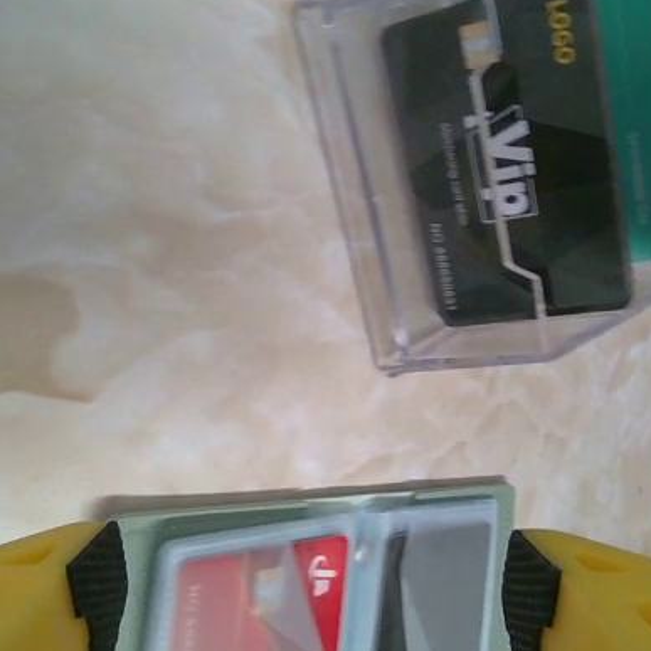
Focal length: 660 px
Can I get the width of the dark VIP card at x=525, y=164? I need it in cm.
Maybe 5.4 centimetres.
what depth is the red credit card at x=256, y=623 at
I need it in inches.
Close to 6.2 inches.
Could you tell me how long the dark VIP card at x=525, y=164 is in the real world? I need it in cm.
Roughly 8.2 centimetres at its longest.
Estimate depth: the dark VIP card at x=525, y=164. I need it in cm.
I'd estimate 17.8 centimetres.
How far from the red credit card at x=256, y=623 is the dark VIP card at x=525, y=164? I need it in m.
They're about 0.136 metres apart.
